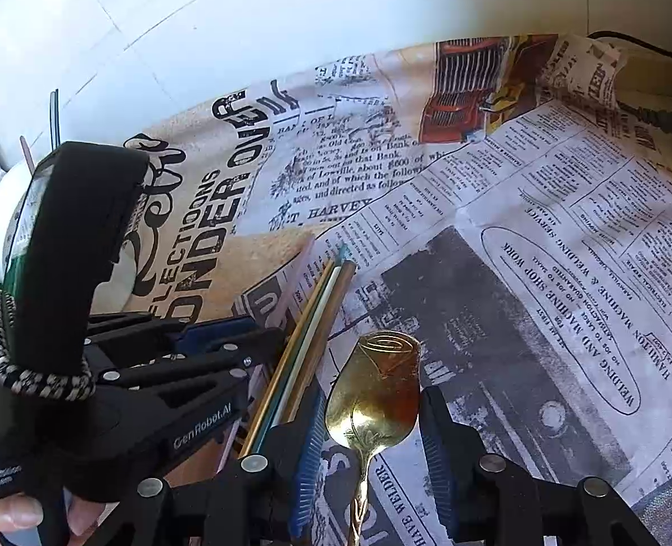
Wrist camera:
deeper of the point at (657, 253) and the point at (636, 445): the point at (657, 253)
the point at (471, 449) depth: 7.7 cm
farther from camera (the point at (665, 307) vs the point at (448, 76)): the point at (448, 76)
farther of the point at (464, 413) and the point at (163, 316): the point at (163, 316)
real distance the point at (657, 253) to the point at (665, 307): 3.5 cm
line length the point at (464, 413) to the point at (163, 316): 23.6 cm
